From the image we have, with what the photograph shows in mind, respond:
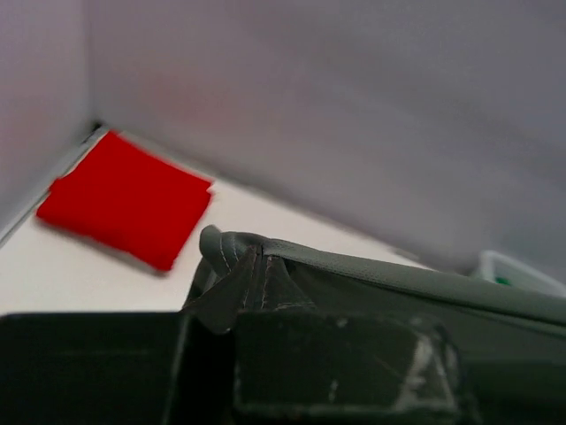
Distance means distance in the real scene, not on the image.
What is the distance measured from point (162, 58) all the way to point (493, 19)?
1.739ft

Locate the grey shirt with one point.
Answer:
(398, 283)

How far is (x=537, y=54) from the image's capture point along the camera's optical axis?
1.635 feet

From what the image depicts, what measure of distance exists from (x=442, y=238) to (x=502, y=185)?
18.8 cm

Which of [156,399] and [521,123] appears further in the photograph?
[521,123]

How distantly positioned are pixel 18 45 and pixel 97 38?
6.67 inches

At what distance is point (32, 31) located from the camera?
492 millimetres

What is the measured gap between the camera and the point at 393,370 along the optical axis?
1.23 inches

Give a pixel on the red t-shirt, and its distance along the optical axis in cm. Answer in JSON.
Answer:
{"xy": [125, 199], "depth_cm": 60.7}

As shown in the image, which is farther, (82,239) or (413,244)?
(413,244)

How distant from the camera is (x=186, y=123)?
72.2 centimetres

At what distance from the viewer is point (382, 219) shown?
0.810 m

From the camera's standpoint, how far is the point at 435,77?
55.1 centimetres

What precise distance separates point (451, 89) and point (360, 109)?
14.8cm

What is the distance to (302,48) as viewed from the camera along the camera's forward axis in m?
0.560

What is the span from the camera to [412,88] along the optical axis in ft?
1.876

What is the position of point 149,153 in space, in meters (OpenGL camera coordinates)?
(-0.251, 0.123, -0.684)

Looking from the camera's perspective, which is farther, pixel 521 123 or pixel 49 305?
pixel 521 123

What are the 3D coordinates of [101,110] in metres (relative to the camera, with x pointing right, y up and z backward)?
(-0.378, 0.228, -0.744)
